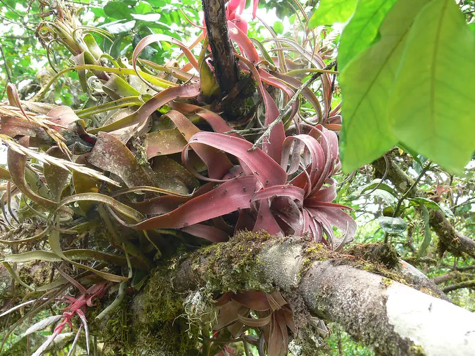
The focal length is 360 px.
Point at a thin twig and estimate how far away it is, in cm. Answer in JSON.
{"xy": [288, 107], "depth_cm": 57.0}
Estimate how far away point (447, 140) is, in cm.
25.6
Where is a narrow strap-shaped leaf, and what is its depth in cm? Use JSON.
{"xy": [151, 107], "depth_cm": 75.8}
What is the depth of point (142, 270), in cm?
77.3
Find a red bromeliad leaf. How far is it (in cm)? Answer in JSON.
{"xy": [205, 206], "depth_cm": 66.1}
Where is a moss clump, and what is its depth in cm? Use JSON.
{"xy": [233, 263], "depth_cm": 57.5}
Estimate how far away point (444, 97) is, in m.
0.26
